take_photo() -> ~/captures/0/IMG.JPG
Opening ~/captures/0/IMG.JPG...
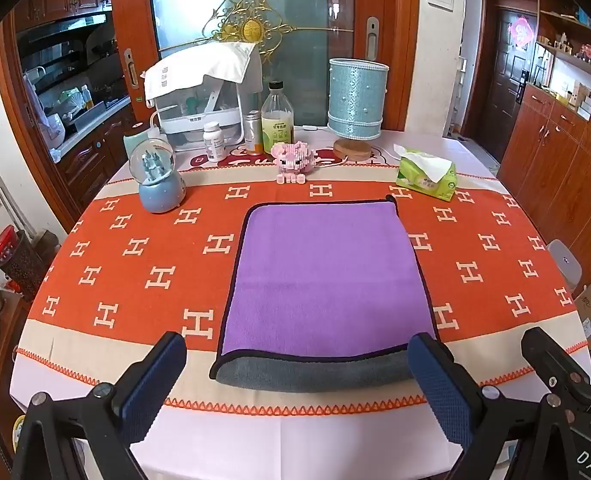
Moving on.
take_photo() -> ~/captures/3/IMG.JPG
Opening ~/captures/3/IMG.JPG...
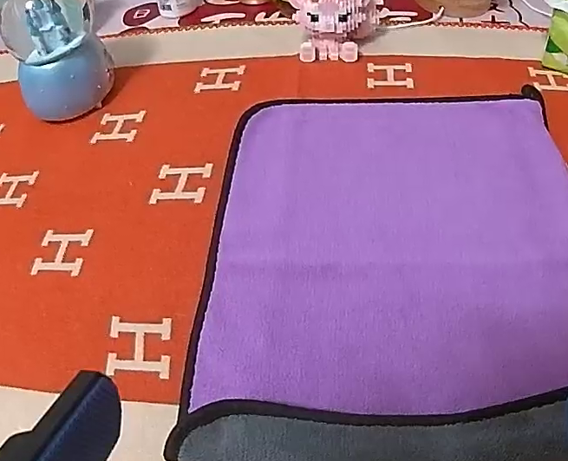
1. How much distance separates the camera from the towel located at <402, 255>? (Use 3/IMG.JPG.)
14.7 in
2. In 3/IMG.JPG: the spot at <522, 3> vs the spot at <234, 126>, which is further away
the spot at <522, 3>
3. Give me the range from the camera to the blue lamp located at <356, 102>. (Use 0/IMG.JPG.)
20.4 in
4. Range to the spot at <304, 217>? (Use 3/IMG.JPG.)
15.8 in
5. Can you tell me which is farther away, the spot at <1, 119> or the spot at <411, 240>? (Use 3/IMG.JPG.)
the spot at <1, 119>
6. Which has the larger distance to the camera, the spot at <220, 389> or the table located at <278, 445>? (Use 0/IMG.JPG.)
the spot at <220, 389>
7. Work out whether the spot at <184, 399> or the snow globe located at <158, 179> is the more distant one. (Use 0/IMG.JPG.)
the snow globe located at <158, 179>
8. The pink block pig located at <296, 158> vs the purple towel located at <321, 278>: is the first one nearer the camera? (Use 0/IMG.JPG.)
no
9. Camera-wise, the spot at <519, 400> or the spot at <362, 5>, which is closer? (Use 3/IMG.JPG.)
the spot at <519, 400>
